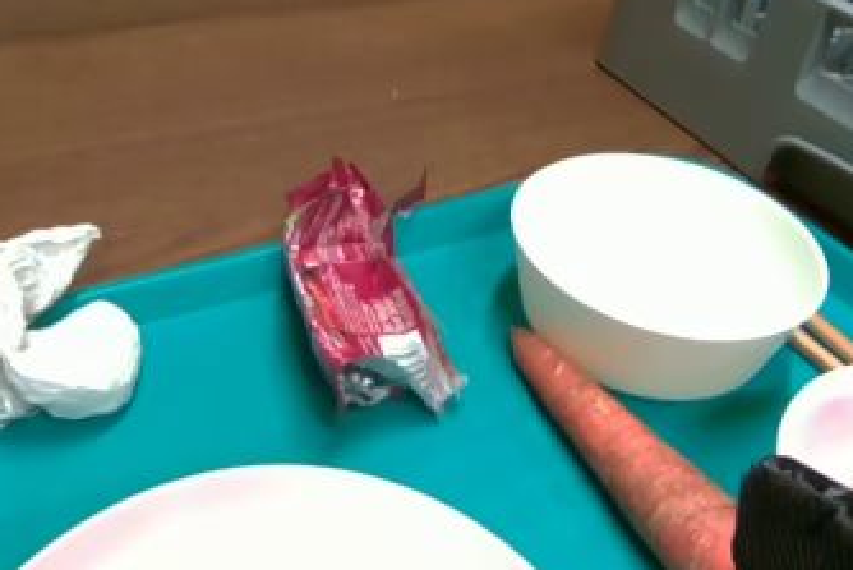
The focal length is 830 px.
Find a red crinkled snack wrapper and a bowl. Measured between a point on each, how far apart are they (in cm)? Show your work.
Red crinkled snack wrapper: at (379, 348), depth: about 32.2 cm
Bowl: at (675, 272), depth: about 35.0 cm
Offset across the image: about 12.9 cm
Depth offset = 35.0 - 32.2 = 2.8 cm
Distance = sqrt(offset across the image^2 + depth offset^2) = sqrt(12.9^2 + 2.8^2) = 13.2 cm
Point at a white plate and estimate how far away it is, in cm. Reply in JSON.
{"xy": [300, 558], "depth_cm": 25.0}
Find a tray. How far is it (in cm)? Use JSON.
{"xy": [231, 407], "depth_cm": 31.1}
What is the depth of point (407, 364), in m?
0.31
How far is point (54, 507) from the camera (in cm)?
27.3
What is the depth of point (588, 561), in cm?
26.2
